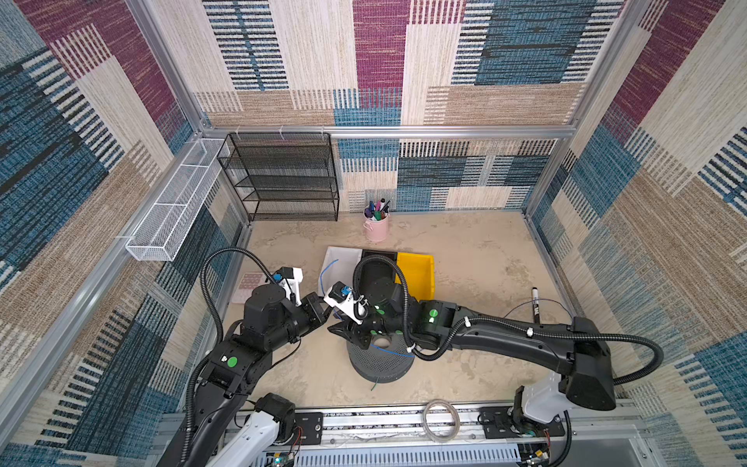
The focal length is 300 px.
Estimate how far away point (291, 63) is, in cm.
82.2
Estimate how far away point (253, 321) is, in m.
0.485
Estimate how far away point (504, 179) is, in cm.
117.0
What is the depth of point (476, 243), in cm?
114.0
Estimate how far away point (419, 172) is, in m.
1.140
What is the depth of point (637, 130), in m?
0.755
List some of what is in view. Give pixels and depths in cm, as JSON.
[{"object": "pink pen cup", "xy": [376, 231], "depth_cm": 109.5}, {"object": "black mesh shelf rack", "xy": [279, 176], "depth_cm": 112.8}, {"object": "clear tubing coil", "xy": [437, 438], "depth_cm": 70.8}, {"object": "aluminium base rail", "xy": [454, 437], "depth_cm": 72.5}, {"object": "white wire mesh basket", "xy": [160, 236], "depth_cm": 71.2}]
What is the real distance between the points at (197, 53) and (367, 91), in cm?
46.9
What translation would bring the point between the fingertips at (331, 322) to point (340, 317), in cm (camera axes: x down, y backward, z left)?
-1.0, -0.6, -2.0
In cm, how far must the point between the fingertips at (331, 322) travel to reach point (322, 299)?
10.7
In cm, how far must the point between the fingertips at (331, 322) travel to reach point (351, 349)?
16.9
